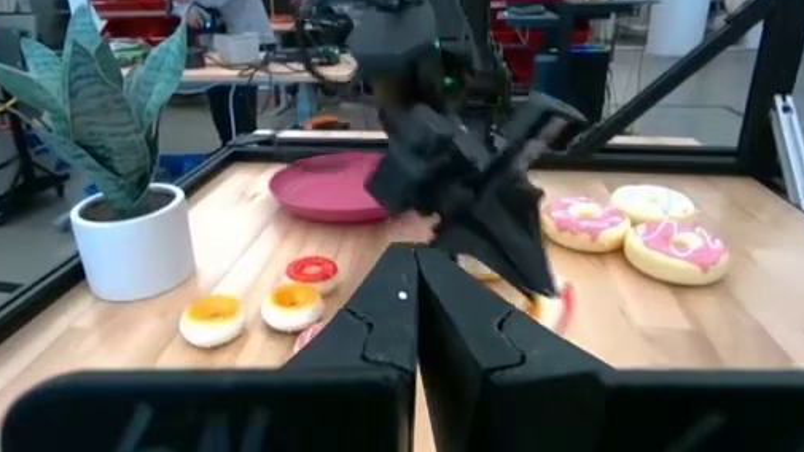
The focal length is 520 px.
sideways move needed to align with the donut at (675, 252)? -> Right by 10.0 in.
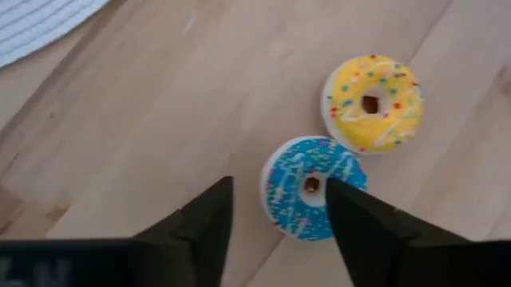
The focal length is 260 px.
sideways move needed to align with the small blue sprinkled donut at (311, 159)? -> Right by 0.5 in.
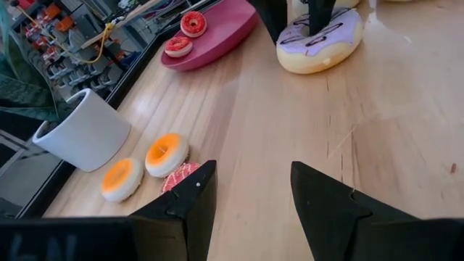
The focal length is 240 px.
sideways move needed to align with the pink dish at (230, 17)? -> Left by 0.7 in.
